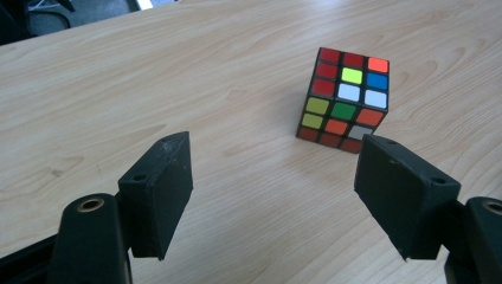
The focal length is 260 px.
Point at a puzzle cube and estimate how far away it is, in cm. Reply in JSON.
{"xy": [346, 108], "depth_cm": 18.1}
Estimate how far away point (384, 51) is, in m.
0.293
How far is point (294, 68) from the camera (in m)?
0.277
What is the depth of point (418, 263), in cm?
17.4
